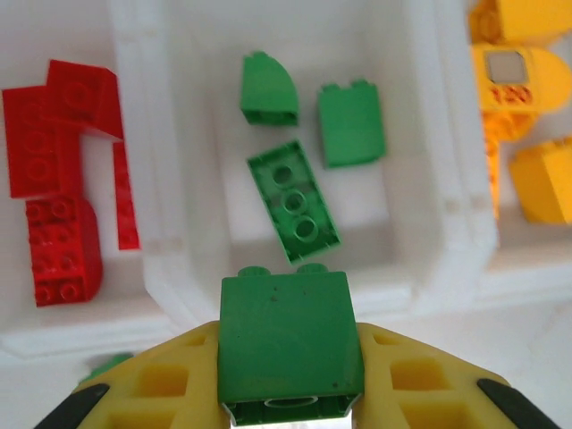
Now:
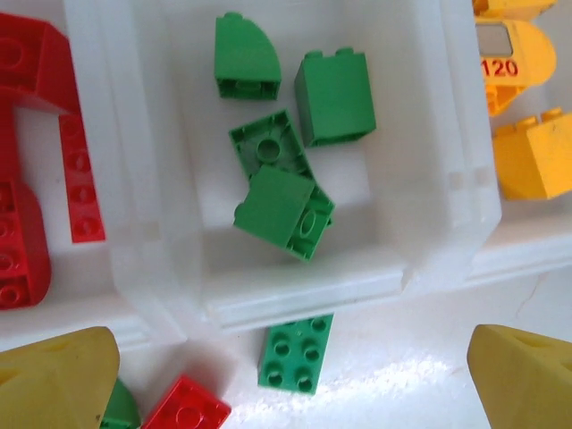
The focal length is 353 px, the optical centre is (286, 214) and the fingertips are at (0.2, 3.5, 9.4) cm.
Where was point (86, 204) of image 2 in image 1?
[131, 217]
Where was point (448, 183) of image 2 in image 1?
[444, 208]
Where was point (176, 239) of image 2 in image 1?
[201, 251]
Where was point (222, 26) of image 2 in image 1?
[248, 64]
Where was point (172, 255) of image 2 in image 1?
[192, 266]
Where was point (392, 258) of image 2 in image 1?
[402, 276]
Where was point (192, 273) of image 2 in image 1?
[215, 281]
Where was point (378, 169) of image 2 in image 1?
[392, 190]
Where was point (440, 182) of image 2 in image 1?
[437, 207]
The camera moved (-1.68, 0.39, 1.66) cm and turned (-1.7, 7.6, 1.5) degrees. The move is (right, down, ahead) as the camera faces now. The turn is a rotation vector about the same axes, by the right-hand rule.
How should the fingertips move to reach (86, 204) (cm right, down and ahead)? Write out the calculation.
Match in image 1: (131, 217)
Lens distortion: small, but there's too little parallax to triangulate reliably
Estimated depth ≈ 17.3 cm
Right of the camera = (x - centre x) · depth / focal length = (86 - 286) · 17.3 / 353 = -9.8 cm
Down from the camera = (y - centre y) · depth / focal length = (204 - 214) · 17.3 / 353 = -0.5 cm
Offset = (right, down, depth) - fingertips = (-9.8, -0.5, 17.3) - (0.2, 3.5, 9.4) = (-10.0, -4.0, 7.9) cm
Is that point where the fingertips would close? no
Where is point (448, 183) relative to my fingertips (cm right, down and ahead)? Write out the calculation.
Match in image 1: (444, 208)
Lens distortion: small
Corrected for the turn = (444, 208) rotated by (1.7, -7.6, -1.5) degrees = (390, 195)
Shift in x = 390 - 448 = -58 px
Pixels from centre = 390 - 286 = 104 px
Depth = (focal length · move right - pixels from centre · move ahead) / shift = (353 · (-1.68) - 104 · 1.66) / (-58) = (-593.04 - 172.64) / (-58) = -765.68 / (-58) = 13.2 cm
Right of the camera = (x - centre x) · depth / focal length = (448 - 286) · 13.2 / 353 = 6.1 cm
Down from the camera = (y - centre y) · depth / focal length = (183 - 214) · 13.2 / 353 = -1.2 cm
Offset = (right, down, depth) - fingertips = (6.1, -1.2, 13.2) - (0.2, 3.5, 9.4) = (5.9, -4.7, 3.8) cm
Is that point where the fingertips would close? no
